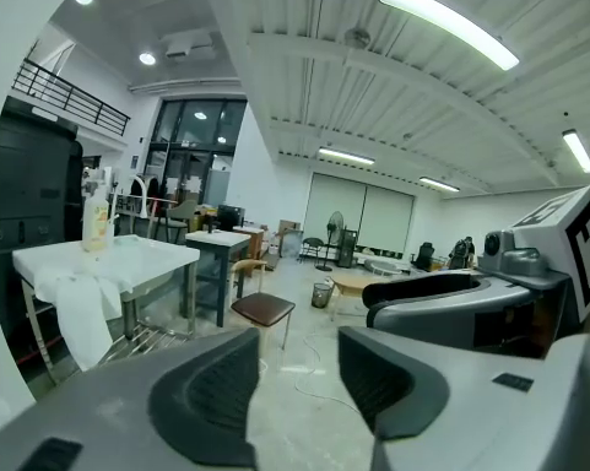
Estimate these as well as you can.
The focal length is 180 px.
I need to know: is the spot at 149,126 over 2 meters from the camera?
Yes
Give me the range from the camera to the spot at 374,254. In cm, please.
550.9 centimeters or so.
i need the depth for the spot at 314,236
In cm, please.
Around 535.9 centimeters.
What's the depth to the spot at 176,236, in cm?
Approximately 268.9 centimeters.
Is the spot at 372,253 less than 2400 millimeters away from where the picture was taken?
No
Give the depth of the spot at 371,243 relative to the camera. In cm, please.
548.0 centimeters.
